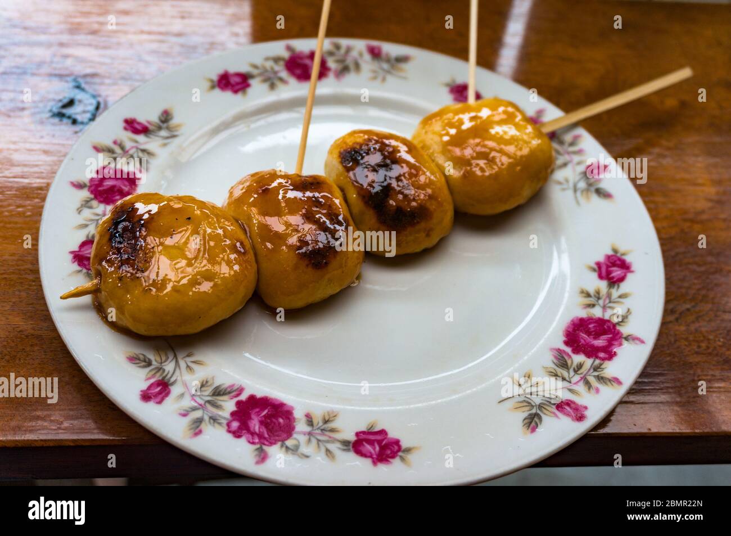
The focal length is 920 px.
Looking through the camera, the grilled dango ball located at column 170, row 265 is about 10.2 inches away.
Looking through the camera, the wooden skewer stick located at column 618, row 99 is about 14.0 inches away.
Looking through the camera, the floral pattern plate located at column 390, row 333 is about 11.5 inches away.
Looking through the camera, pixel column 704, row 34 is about 16.3 inches away.
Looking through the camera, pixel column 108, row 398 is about 10.3 inches away.
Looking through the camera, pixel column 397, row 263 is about 12.2 inches away.
